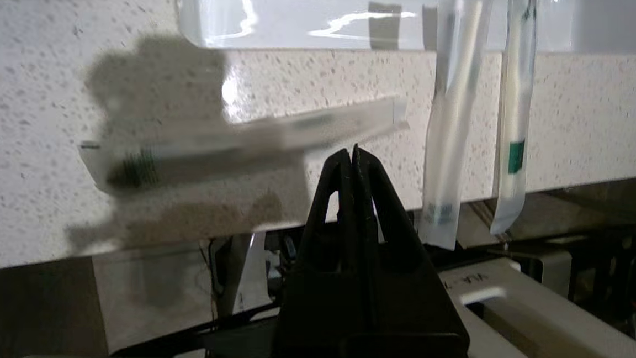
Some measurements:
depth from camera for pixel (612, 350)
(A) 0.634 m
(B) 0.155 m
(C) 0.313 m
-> C
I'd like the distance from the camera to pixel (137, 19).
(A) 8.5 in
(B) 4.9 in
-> A
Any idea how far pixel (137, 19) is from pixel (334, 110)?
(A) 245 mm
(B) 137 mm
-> B
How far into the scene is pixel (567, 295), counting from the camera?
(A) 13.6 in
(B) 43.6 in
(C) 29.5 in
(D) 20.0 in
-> D
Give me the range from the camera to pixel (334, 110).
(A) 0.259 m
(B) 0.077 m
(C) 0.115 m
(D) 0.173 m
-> A
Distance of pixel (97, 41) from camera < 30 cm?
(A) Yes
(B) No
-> A
